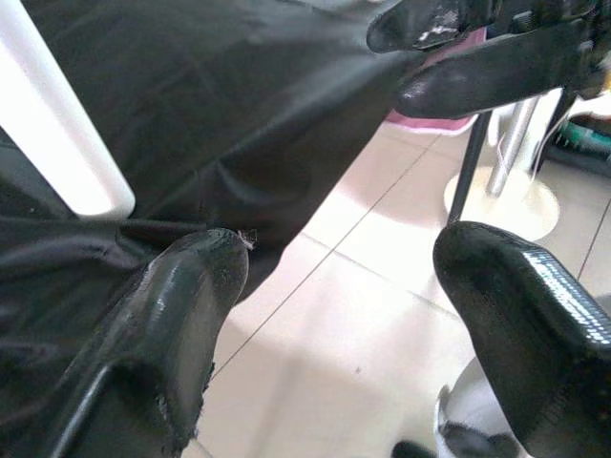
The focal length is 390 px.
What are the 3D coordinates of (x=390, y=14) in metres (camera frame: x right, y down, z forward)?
(0.045, -0.117, 0.212)

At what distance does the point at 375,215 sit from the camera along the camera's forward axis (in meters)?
0.997

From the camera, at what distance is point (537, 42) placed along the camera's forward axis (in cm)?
15.6

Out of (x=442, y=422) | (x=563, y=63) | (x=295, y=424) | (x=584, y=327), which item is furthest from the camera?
(x=295, y=424)

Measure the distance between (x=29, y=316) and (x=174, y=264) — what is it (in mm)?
102

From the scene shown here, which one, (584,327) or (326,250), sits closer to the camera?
(584,327)

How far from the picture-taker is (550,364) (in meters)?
0.061

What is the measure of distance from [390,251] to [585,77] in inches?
30.88

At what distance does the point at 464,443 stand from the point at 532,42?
0.412m

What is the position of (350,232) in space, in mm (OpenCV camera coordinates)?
(103, 9, 972)

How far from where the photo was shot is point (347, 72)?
0.250 m

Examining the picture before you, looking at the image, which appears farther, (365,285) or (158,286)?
(365,285)

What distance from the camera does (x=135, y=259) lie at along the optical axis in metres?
0.149

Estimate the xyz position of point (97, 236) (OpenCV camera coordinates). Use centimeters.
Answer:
(-7.8, 0.3, 14.4)

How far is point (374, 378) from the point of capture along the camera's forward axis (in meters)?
0.781

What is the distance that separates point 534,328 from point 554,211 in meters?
1.066

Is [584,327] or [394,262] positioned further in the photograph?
[394,262]

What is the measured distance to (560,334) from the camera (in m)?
0.060

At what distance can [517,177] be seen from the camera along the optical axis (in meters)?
1.052

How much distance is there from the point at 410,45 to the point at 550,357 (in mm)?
205

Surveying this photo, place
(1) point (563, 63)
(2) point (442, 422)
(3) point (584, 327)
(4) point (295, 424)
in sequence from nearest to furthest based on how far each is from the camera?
(3) point (584, 327) → (1) point (563, 63) → (2) point (442, 422) → (4) point (295, 424)

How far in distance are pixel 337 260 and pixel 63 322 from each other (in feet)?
2.645

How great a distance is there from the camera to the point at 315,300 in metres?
0.883
